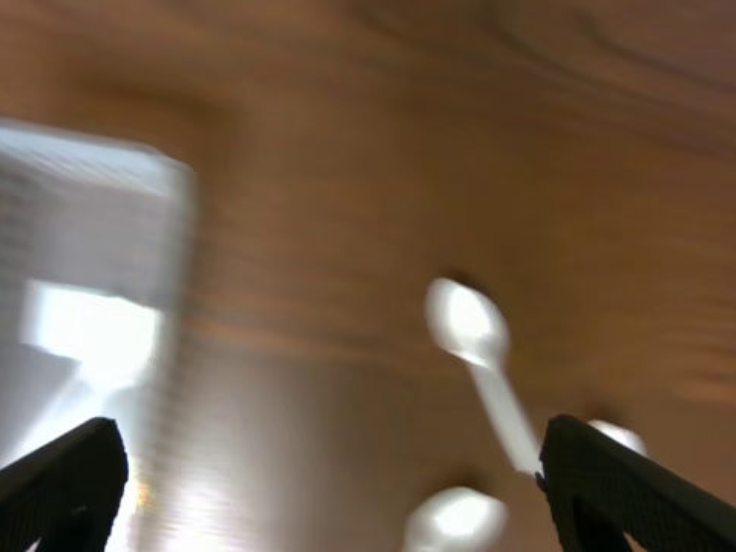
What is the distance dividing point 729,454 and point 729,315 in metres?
0.112

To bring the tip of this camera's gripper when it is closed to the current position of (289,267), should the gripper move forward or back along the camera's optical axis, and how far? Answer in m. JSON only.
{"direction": "forward", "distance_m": 0.260}

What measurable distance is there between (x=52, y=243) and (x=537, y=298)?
13.89 inches

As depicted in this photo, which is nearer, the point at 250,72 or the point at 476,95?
the point at 250,72

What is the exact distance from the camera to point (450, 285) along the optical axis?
37.5 cm

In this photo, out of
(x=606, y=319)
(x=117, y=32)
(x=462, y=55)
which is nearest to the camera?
(x=117, y=32)

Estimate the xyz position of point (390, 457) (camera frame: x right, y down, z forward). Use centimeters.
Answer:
(1.6, 13.6, 37.4)

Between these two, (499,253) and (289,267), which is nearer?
(289,267)

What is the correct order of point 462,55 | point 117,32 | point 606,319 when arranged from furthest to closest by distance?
point 606,319
point 462,55
point 117,32

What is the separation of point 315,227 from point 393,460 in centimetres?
18.3

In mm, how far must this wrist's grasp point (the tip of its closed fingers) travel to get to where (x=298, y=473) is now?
293

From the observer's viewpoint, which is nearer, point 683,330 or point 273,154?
point 273,154

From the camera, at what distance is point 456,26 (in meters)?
0.366

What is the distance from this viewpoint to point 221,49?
13.32 inches

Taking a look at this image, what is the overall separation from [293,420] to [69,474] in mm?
297

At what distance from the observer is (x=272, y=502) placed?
14.17 inches

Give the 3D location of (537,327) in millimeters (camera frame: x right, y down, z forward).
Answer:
(127, 39, 389)

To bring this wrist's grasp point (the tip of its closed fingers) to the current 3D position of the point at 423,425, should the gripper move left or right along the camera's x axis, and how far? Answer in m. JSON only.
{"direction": "right", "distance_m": 0.050}

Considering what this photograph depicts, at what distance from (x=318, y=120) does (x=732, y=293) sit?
0.351m

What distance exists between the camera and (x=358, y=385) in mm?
367

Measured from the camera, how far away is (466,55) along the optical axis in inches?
14.53

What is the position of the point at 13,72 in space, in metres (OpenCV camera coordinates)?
(-0.241, -0.138, 0.314)

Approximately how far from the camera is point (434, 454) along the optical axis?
380mm

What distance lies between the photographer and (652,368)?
40.8cm

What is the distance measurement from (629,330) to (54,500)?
1.363ft

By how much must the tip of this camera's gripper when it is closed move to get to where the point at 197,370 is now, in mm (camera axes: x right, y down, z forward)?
(-114, 33, 252)

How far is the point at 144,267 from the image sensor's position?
0.336 meters
